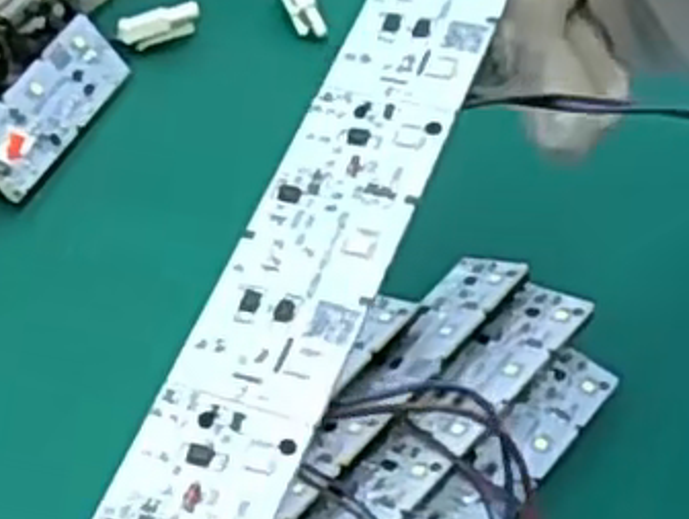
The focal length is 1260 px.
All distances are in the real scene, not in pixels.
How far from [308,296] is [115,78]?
224 mm

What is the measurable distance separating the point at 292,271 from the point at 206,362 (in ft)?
0.068

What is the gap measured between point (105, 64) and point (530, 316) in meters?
0.153

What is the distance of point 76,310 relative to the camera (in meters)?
0.370

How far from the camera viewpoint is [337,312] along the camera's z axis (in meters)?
0.191

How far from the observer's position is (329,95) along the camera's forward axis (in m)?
0.220

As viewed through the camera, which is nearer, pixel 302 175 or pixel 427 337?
pixel 302 175

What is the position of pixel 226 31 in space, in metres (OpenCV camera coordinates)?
(-0.039, -0.075, 0.418)

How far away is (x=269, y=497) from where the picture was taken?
0.172 metres

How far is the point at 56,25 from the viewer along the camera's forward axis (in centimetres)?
39.3

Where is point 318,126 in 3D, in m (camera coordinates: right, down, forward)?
(-0.004, -0.022, 0.214)

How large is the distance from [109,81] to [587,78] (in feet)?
0.590

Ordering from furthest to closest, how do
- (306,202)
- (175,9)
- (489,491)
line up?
(175,9), (489,491), (306,202)

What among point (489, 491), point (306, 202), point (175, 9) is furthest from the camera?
point (175, 9)

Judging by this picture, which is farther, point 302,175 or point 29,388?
point 29,388

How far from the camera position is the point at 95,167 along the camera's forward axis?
1.266 ft

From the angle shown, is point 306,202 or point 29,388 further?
point 29,388

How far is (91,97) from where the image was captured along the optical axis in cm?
39.0

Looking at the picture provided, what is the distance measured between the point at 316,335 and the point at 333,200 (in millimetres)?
27

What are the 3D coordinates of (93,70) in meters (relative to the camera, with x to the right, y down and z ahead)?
(-0.079, -0.060, 0.393)

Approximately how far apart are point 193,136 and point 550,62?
0.551 feet

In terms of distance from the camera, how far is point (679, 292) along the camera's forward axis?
0.388 metres

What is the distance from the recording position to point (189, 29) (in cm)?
40.9
